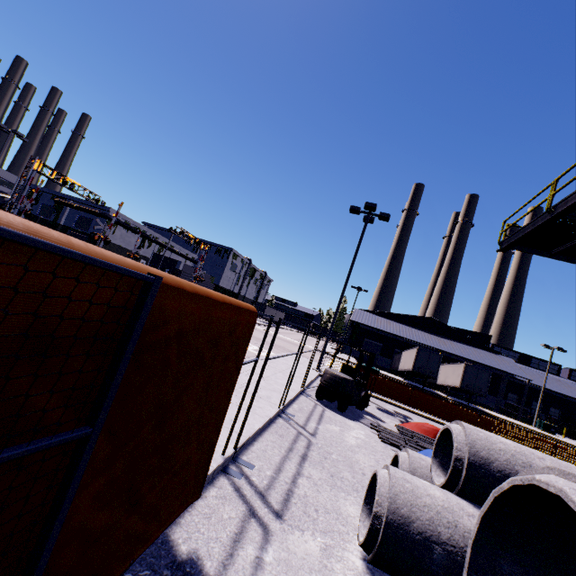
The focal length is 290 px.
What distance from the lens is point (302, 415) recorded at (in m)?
7.86

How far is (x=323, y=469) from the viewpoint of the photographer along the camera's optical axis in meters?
5.17

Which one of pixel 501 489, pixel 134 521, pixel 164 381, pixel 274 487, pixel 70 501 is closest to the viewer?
pixel 70 501

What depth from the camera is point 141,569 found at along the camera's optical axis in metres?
2.34

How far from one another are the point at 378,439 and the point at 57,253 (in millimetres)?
9056

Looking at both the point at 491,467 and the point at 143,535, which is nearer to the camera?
the point at 143,535

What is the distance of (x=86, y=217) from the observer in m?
54.7

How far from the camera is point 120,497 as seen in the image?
1.64 meters

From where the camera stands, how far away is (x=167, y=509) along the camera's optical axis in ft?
7.57

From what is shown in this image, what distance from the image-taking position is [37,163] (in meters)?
28.7

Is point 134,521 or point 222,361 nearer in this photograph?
point 134,521

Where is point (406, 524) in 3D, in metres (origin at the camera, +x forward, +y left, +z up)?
(3.14, -1.29, -2.57)

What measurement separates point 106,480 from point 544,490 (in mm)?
3007

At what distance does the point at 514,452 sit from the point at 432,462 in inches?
44.1

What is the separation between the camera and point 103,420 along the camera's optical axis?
1212 millimetres

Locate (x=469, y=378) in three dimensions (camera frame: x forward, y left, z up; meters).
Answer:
(30.73, -19.35, -9.65)

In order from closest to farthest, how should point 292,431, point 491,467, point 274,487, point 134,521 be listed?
point 134,521, point 491,467, point 274,487, point 292,431

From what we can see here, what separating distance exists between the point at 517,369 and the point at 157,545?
166ft

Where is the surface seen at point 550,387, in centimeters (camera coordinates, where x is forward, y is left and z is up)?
(4238, -3860, -1463)

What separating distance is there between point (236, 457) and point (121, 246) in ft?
207

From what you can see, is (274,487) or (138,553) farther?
(274,487)

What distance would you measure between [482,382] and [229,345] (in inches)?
1425

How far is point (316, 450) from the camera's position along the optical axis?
5.88 meters
